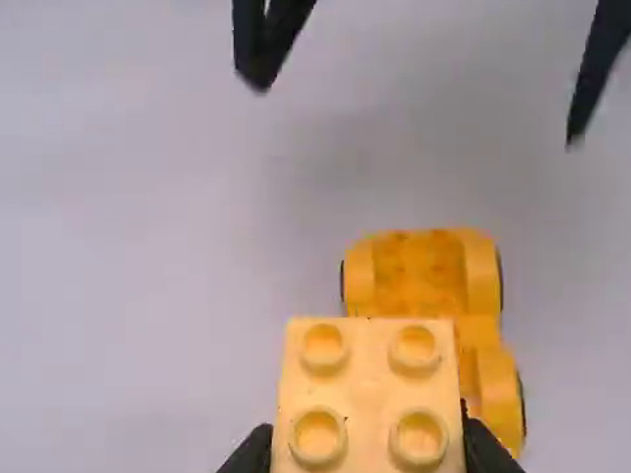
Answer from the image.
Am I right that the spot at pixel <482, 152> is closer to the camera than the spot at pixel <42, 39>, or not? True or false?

true

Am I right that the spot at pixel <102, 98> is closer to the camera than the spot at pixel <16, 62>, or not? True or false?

true

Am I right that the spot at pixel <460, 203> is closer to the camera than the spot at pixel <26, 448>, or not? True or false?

false

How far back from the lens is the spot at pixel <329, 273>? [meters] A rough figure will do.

0.23m

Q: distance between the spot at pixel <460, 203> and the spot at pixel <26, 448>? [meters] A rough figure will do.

0.21m

